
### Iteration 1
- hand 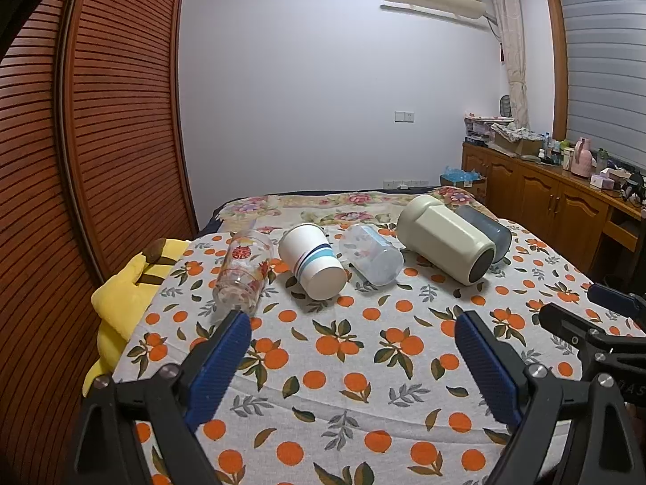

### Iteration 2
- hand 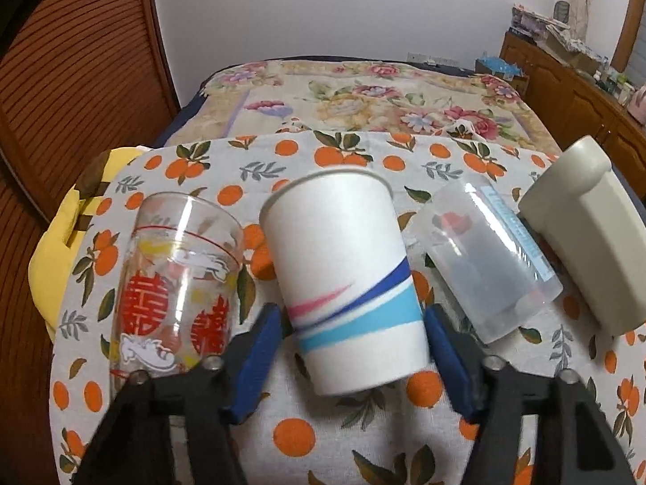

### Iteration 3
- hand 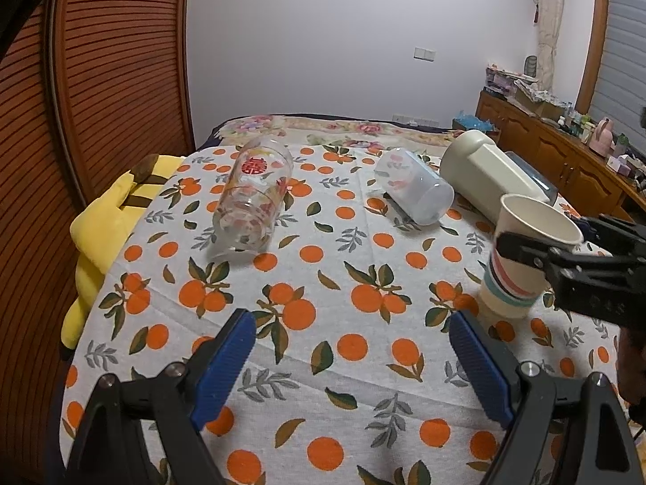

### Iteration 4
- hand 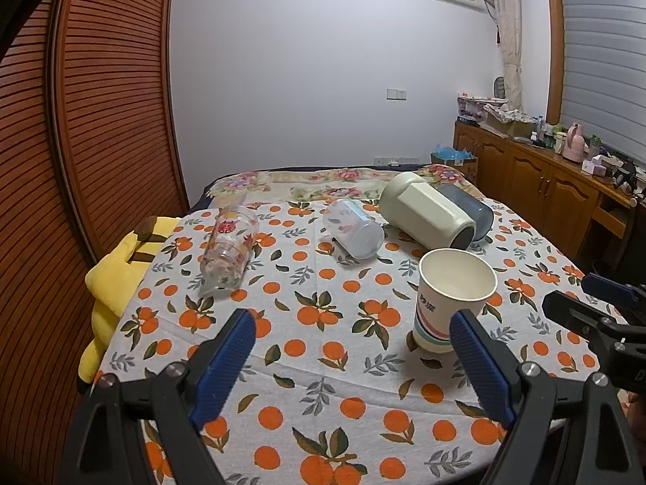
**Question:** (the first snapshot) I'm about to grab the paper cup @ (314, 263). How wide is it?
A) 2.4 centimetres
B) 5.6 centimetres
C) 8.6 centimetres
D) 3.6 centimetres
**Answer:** B

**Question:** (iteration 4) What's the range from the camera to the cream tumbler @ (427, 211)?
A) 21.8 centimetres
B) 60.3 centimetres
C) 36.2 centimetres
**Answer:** C

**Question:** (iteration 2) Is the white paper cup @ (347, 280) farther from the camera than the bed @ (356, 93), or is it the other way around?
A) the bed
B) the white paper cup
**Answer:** A

